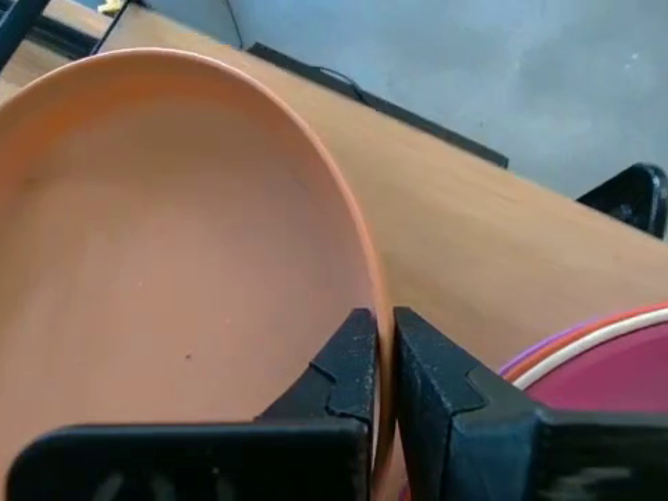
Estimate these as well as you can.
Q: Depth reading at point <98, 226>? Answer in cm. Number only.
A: 16.1
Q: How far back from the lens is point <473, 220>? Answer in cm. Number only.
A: 16.1
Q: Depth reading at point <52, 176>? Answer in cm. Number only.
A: 16.5
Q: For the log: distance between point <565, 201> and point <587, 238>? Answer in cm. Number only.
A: 1.5
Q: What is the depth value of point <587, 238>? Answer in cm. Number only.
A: 15.6
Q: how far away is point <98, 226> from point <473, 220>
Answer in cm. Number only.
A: 13.4
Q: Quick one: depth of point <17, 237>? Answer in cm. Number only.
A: 16.7
